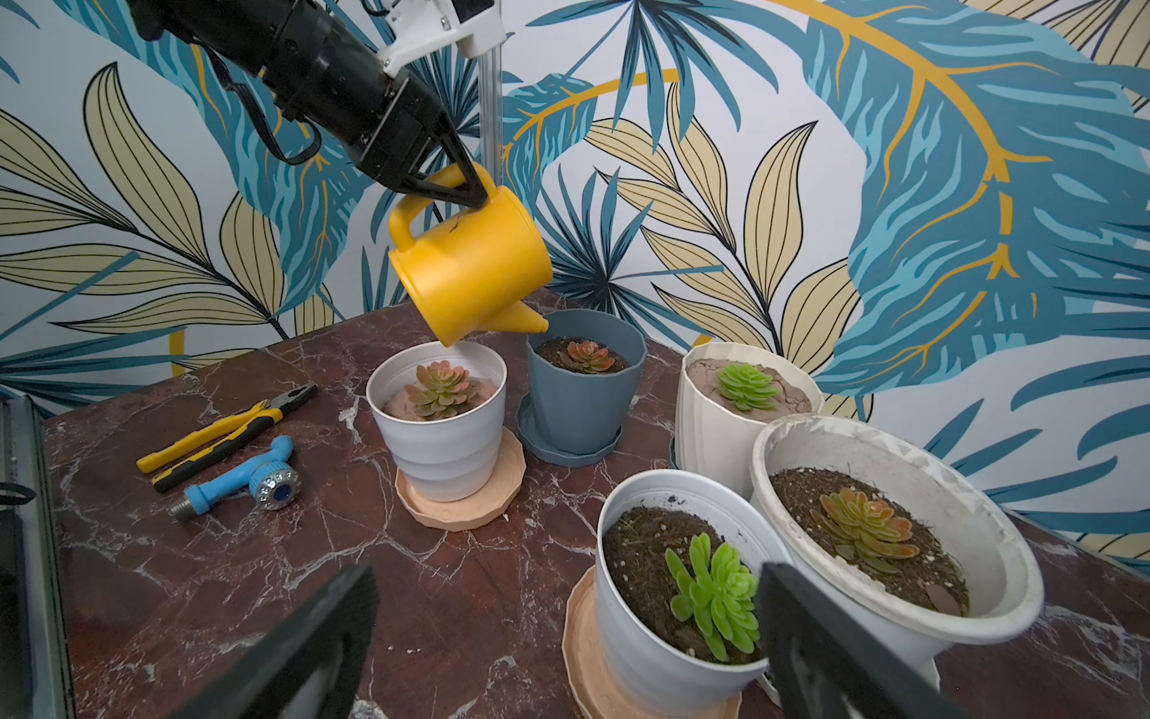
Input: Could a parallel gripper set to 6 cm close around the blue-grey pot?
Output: no
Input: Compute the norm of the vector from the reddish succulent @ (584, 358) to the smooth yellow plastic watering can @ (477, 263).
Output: approx. 18.6 cm
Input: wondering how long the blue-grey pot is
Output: approx. 16.6 cm
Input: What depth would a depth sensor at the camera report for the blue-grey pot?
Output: approx. 41.8 cm
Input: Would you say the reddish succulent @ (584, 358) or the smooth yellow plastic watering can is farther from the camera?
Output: the reddish succulent
